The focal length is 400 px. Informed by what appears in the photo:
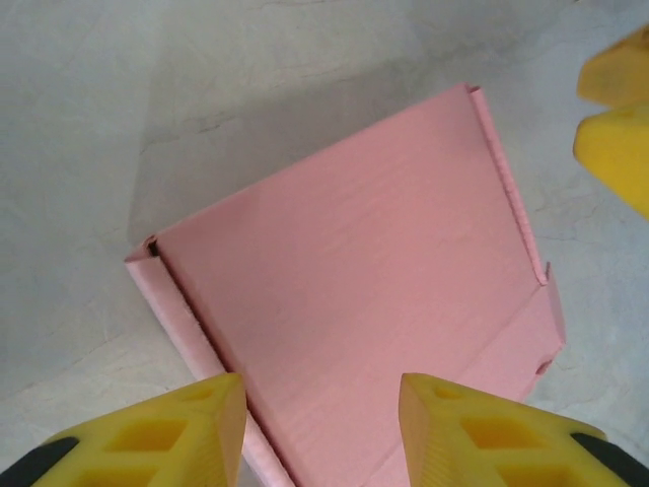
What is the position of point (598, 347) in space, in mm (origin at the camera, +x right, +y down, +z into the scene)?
(213, 78, 300)

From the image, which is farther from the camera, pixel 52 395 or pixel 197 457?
pixel 52 395

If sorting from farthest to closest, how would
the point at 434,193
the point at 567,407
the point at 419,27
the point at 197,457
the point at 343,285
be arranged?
the point at 567,407, the point at 419,27, the point at 434,193, the point at 343,285, the point at 197,457

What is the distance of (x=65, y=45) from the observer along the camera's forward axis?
0.416 feet

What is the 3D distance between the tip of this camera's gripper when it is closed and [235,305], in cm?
3.2

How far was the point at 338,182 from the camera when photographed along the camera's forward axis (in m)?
0.124

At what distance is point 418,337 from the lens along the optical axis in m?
0.139

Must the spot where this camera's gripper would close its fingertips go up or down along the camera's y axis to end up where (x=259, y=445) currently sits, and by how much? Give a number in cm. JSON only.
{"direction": "down", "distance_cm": 2.0}

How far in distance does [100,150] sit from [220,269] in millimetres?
66

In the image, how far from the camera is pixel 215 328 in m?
0.103

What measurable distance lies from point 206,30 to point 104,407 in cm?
13.9

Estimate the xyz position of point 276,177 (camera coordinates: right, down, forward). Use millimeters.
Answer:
(-12, -19, 113)

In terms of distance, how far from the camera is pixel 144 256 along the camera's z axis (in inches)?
3.89

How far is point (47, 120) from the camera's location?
0.123 meters

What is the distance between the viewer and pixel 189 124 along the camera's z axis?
5.76 inches

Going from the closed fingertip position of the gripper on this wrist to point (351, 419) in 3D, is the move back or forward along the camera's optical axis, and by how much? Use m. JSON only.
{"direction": "forward", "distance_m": 0.031}

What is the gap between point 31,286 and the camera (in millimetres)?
119

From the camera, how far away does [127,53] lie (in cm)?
13.6

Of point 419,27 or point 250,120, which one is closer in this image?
point 250,120

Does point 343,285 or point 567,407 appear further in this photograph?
point 567,407

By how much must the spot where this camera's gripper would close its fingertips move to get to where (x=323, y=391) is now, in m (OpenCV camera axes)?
(0.001, 0.008, 0.026)

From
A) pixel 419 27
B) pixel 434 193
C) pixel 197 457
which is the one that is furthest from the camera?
pixel 419 27

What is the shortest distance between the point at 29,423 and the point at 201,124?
111mm

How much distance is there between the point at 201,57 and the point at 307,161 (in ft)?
0.227

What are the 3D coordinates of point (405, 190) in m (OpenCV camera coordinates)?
(0.030, -0.019, 0.140)

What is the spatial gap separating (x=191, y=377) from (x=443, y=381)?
0.311 ft

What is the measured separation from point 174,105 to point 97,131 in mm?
28
